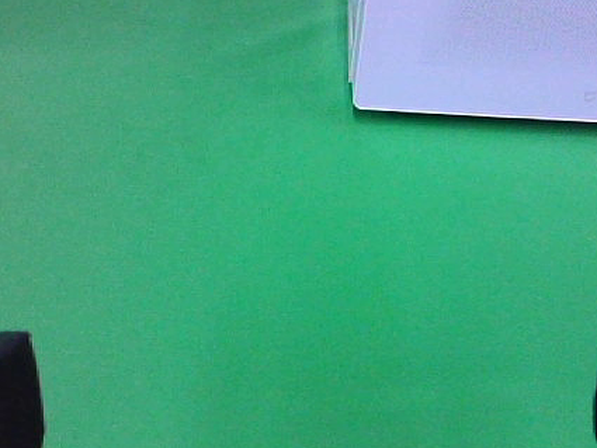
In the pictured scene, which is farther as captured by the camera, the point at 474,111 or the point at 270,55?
the point at 270,55

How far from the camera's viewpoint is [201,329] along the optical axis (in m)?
0.419

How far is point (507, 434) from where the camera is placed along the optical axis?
378 mm

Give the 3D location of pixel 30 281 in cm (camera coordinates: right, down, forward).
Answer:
(-16.6, 3.5, 44.0)

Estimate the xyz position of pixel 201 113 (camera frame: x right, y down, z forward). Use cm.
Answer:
(-7.6, -8.7, 54.2)

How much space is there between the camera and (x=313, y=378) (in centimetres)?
40.0

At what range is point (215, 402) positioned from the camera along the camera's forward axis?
39.0 cm

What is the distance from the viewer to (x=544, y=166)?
506 mm

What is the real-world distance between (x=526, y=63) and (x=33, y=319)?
36.9 centimetres

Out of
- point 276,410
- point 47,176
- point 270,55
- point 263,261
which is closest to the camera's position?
point 276,410

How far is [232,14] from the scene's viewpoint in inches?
24.57

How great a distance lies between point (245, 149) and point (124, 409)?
210 mm

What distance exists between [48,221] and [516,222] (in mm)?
316

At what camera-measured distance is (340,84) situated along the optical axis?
22.19 inches

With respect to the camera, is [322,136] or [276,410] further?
[322,136]

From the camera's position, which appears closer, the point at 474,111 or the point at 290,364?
the point at 290,364

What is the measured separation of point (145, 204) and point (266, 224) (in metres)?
0.085

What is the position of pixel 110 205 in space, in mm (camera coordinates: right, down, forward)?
(-129, -13, 481)

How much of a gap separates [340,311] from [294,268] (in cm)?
4.3

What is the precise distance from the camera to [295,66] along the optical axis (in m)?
0.579

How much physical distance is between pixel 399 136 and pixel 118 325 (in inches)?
9.72

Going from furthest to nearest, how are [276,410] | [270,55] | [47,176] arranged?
[270,55], [47,176], [276,410]

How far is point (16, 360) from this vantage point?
0.113 m
